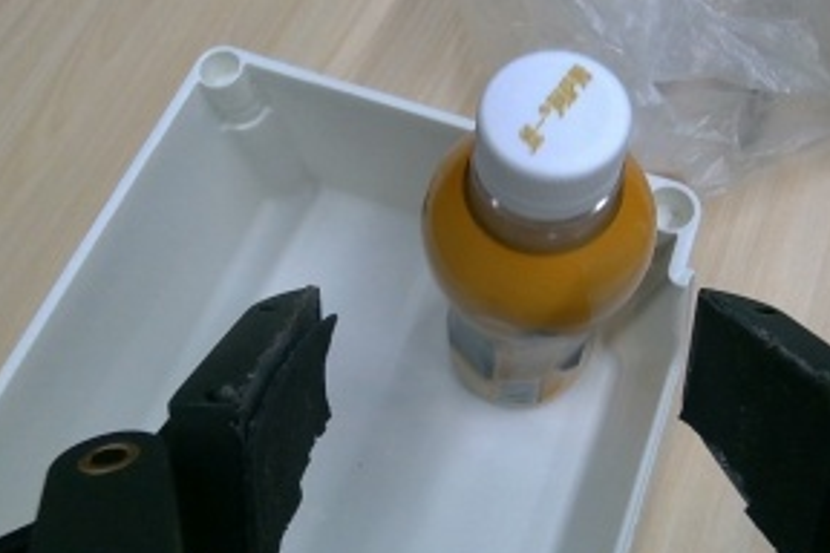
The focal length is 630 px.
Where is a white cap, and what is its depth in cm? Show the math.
Pixel: (557, 102)
Endpoints: (538, 217), (565, 52)
Apparent size = √((565 − 538)² + (217 − 52)²) = 167 px
Real size ≈ 3.3 cm
Distance = focal length × real size ÷ apparent size = 630 × 3.3 ÷ 167 = 12.4 cm
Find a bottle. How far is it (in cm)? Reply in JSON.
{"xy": [540, 208], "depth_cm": 12.5}
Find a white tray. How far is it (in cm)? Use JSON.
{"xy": [459, 540], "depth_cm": 25.1}
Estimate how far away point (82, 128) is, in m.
0.331
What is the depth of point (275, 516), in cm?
7.7
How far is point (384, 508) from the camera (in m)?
0.257
